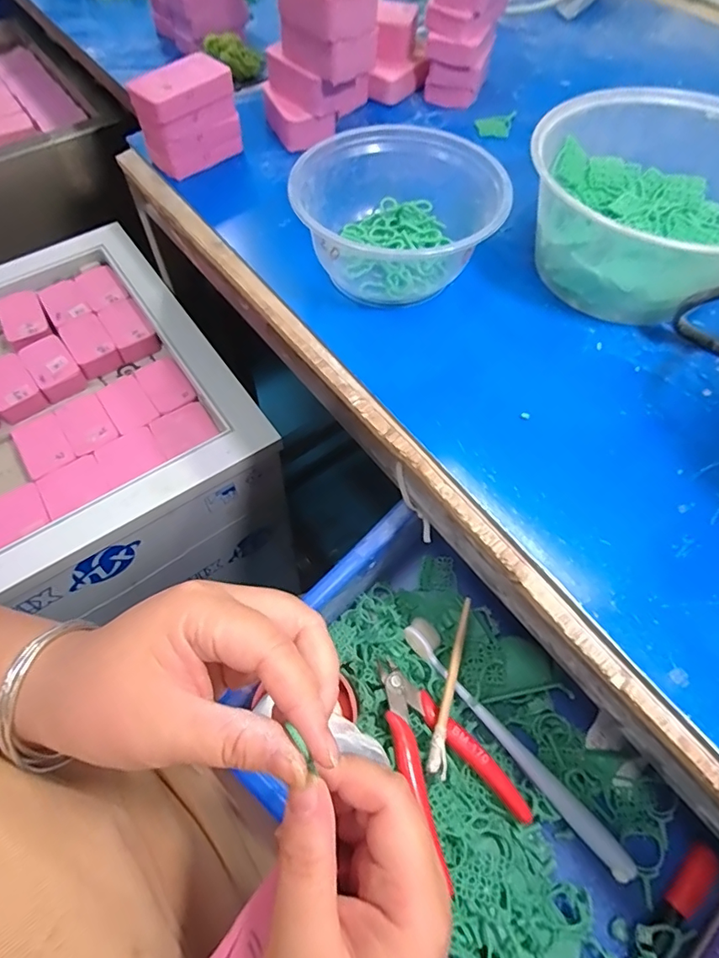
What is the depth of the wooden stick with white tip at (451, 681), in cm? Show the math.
Edges: (464, 600), (437, 776)
Physical span parallel to the image plane ≈ 11.1 cm
Span in pixels = √((464 - 437)² + (776 - 600)²) = 178 px
Focal length ≈ 510 px
Distance from the camera = focal length × physical span / span in pixels = 510 × 11.1 / 178 = 31.8 cm
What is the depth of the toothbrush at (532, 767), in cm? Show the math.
Edges: (410, 625), (634, 878)
Physical span parallel to the image plane ≈ 21.5 cm
Span in pixels = √((634 - 410)² + (878 - 625)²) = 338 px
Distance from the camera = focal length × physical span / span in pixels = 510 × 21.5 / 338 = 32.4 cm
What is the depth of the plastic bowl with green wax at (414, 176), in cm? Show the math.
Edges: (289, 202), (513, 202)
Physical span parallel to the image plane ≈ 15.2 cm
Span in pixels = 513 - 289 = 224 px
Distance from the camera = focal length × physical span / span in pixels = 510 × 15.2 / 224 = 34.6 cm
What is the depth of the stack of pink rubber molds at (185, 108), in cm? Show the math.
Edges: (171, 62), (208, 169)
Physical span parallel to the image plane ≈ 9.2 cm
Span in pixels = √((208 - 171)² + (169 - 62)²) = 113 px
Distance from the camera = focal length × physical span / span in pixels = 510 × 9.2 / 113 = 41.5 cm
